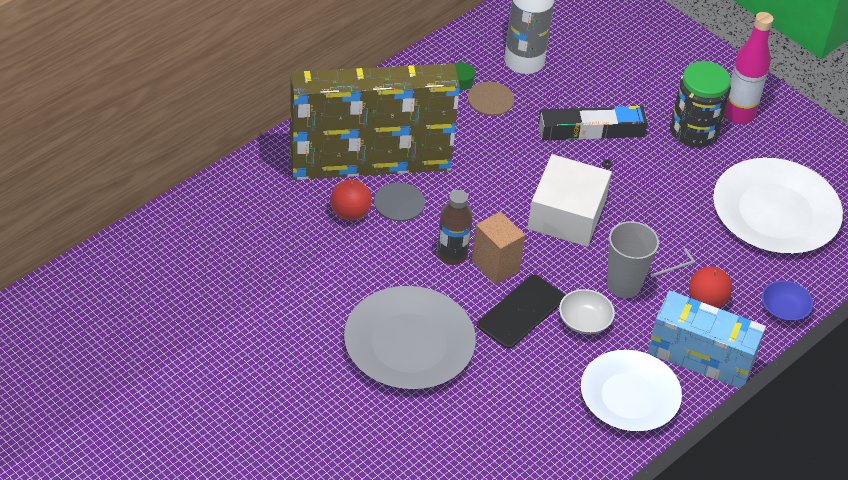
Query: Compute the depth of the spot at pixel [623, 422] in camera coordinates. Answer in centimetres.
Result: 288 cm.
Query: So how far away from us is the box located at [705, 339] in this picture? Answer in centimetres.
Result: 291 cm.
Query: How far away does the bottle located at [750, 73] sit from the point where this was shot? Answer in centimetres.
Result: 327 cm.
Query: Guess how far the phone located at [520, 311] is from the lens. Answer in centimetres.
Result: 302 cm.
